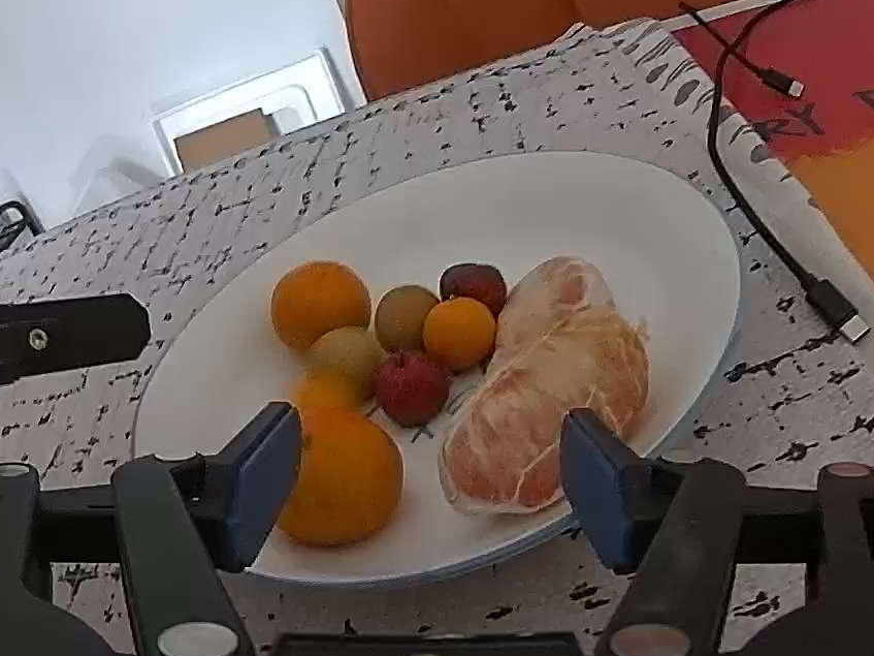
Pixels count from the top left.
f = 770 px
1. If the white plate at (659, 242) stays put, which way does the small orange fruit at (458, 336) go to reach it, right or left?
Right.
2. Would a 1cm gap between the fingers be wide enough for the small orange fruit at (458, 336)? Answer yes or no.
No.
